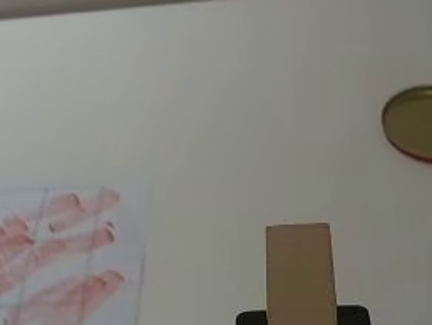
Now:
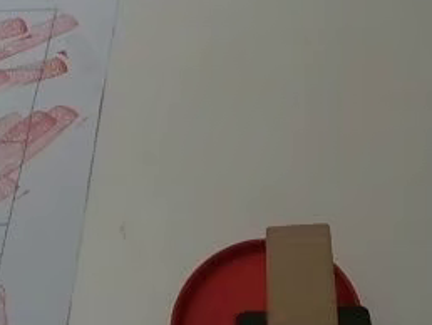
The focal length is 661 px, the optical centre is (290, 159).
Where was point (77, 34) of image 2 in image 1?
[120, 207]
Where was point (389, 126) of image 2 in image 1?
[376, 283]
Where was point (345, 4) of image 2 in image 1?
[338, 177]
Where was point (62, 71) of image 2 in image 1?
[110, 240]
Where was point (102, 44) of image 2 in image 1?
[142, 216]
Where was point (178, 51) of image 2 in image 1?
[203, 221]
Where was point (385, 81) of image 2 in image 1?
[372, 244]
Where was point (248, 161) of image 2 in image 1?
hidden
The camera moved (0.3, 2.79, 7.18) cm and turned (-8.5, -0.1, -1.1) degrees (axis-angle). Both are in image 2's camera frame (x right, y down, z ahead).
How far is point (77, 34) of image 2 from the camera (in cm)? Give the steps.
Same point in image 1: (120, 207)
Lens distortion: small
Corrected for the turn = (120, 207) rotated by (8.5, 0.1, 1.1) degrees = (121, 105)
Parallax in y = 105 − 34 = 71 px
Pixels from centre = 105 − 159 = -54 px
Depth = (focal length × move down − pixels from centre × move ahead) / parallax = (661 × 2.79 − (-54) × 7.18) / 71 = (1844.19 − (-387.72)) / 71 = 2231.91 / 71 = 31.4 cm
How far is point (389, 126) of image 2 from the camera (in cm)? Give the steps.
Same point in image 1: (376, 283)
Lens distortion: small
Corrected for the turn = (376, 283) rotated by (8.5, 0.1, 1.1) degrees = (374, 185)
Parallax in y = 185 − 126 = 59 px
Pixels from centre = 185 − 159 = 26 px
Depth = (focal length × move down − pixels from centre × move ahead) / parallax = (661 × 2.79 − 26 × 7.18) / 59 = (1844.19 − 186.68) / 59 = 1657.51 / 59 = 28.1 cm
